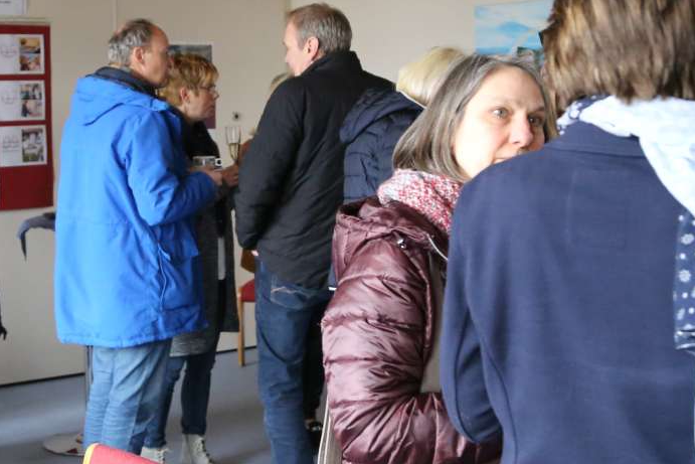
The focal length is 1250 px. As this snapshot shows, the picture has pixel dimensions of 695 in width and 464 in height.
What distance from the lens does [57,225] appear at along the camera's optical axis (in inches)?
179

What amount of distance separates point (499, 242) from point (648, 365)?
0.23m

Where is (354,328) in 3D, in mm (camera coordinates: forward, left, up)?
(1997, -9, -150)

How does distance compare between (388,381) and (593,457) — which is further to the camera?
(388,381)

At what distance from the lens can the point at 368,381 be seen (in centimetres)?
196

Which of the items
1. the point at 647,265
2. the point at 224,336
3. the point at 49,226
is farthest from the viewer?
the point at 224,336

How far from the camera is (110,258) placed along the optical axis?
4375 mm

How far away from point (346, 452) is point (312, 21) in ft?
9.03

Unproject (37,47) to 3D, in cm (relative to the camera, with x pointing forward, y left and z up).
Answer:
(700, 178, 106)

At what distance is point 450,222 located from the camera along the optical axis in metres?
2.07

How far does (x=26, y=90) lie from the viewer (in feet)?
23.0

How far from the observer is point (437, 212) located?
82.5 inches

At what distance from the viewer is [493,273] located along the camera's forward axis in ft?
5.23

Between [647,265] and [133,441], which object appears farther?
[133,441]

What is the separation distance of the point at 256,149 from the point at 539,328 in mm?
3024

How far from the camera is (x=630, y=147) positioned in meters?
1.51

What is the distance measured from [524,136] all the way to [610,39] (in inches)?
25.4

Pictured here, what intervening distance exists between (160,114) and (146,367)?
2.98 feet

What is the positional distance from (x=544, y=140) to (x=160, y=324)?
7.94 ft

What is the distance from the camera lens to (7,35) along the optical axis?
22.6ft

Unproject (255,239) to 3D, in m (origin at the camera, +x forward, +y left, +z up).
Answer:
(4.61, 0.34, -0.03)

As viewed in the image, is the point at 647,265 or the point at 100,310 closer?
the point at 647,265

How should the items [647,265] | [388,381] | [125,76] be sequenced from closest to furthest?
[647,265]
[388,381]
[125,76]
